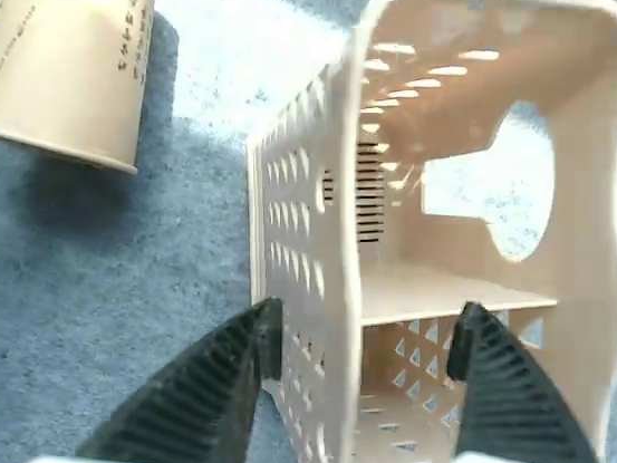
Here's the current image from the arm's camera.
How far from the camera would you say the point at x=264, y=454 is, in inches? 11.1in
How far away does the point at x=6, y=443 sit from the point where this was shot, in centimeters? 27.7cm
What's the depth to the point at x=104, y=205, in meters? 0.266m
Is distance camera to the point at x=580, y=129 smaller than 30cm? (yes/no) yes
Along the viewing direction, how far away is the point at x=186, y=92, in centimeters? 26.1cm
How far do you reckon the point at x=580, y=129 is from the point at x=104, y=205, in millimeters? 222mm
